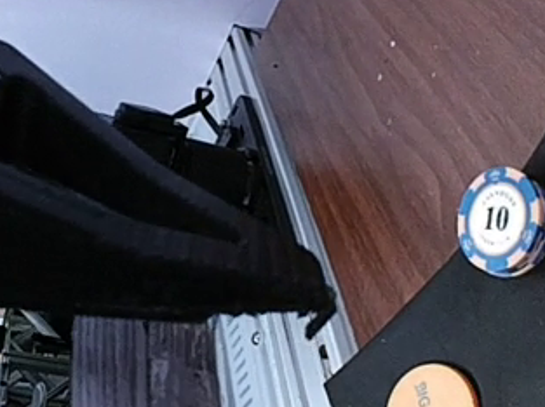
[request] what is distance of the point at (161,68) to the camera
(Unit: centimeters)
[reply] Its depth is about 64.5 cm.
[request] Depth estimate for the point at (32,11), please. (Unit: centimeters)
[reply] Approximately 56.2 cm.
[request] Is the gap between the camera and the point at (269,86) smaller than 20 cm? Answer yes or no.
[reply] no
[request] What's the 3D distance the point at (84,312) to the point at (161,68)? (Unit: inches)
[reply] Best guess: 23.8 in.
